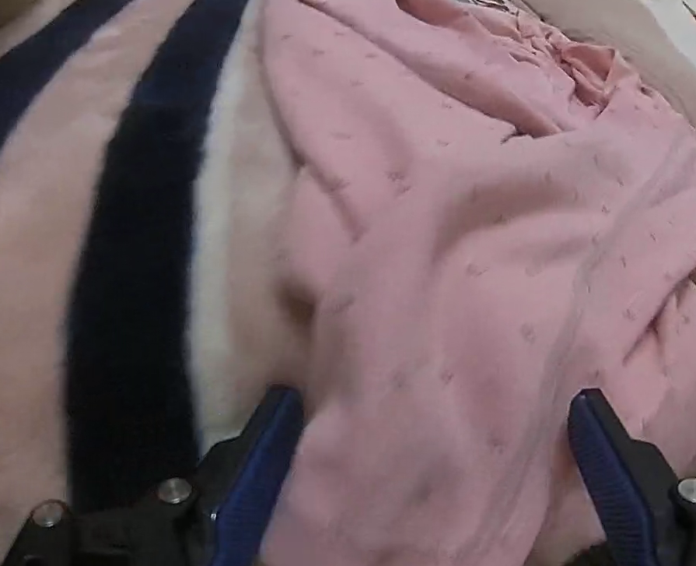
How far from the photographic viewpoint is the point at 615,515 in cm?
7.4

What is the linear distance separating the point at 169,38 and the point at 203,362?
0.171 meters

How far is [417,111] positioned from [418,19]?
7.45 inches

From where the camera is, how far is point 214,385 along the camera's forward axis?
0.107 m

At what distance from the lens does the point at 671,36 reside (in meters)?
0.606

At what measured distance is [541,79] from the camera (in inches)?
11.04

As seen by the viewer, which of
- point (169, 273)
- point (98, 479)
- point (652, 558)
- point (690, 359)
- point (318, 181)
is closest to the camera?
point (652, 558)

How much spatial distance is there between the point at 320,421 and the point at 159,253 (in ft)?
0.197

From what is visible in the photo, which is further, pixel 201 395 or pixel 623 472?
pixel 201 395

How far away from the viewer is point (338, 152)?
146 mm

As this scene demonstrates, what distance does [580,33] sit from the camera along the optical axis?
0.517 meters

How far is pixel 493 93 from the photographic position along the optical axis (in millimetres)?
234

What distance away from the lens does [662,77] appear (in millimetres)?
391

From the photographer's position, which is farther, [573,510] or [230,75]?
[230,75]

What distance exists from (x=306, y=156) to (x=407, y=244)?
4.8 centimetres

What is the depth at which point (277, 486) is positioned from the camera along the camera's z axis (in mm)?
92

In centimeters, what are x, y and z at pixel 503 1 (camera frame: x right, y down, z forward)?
(25.0, -49.3, 69.4)

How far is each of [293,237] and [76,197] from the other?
6.5 cm

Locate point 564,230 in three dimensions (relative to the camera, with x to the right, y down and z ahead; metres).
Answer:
(0.073, -0.018, 0.150)

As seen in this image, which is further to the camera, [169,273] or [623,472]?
[169,273]

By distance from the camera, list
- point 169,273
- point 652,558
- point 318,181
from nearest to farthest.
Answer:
point 652,558 → point 169,273 → point 318,181

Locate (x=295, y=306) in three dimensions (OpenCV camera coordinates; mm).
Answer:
(-13, 6, 120)

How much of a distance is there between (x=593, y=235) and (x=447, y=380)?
9.3cm
